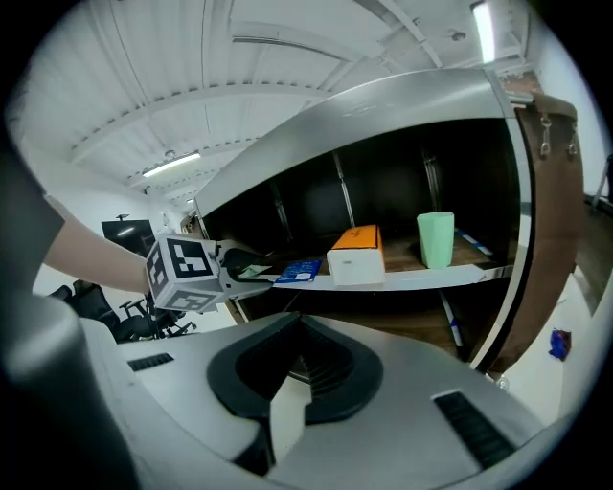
How far into the scene is point <212, 135>, counting from the camera, in millimetres? Format: JSON
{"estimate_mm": 2151}
how far away is point <170, 245> from the camera in this shot
Measure in millimetres. Format: JSON
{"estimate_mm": 125}
What's the camera-distance offset of point <195, 300> beyond point <356, 347>, in millimetres? Format: JSON
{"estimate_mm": 80}
Tell me the distance from the viewpoint to point <189, 238>. Measure in millimetres. Format: JSON
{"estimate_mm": 157}
Guess how far point <226, 238> is from the lens. Measure in millimetres. Format: JSON
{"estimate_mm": 488}
